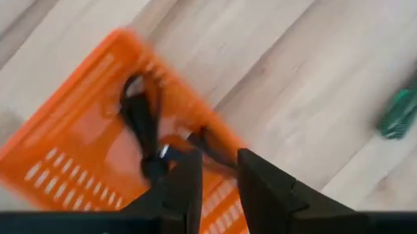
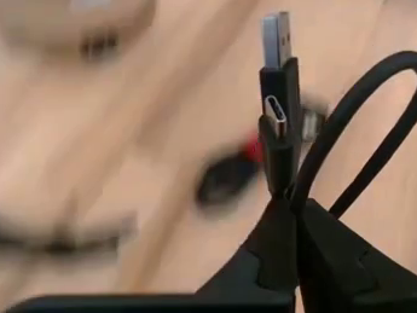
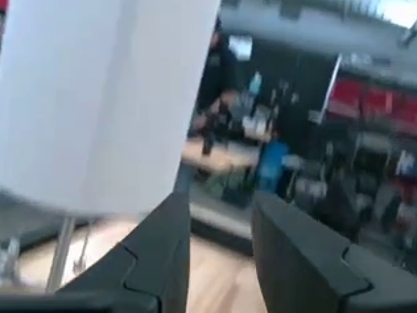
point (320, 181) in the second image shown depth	0.32 metres.
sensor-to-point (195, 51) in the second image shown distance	0.35 metres.
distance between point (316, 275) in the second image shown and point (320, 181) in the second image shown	0.25 metres.
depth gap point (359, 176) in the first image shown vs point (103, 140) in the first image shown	0.07 metres.
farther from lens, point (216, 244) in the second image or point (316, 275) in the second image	Point (216, 244) in the second image.
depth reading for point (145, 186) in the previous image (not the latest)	0.30 metres.
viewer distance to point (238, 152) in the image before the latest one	0.32 metres.
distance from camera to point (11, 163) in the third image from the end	0.15 metres.
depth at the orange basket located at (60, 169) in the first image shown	0.18 metres.
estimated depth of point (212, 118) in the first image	0.16 metres.
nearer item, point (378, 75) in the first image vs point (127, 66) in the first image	Point (127, 66) in the first image.
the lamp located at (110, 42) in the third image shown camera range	0.27 metres.
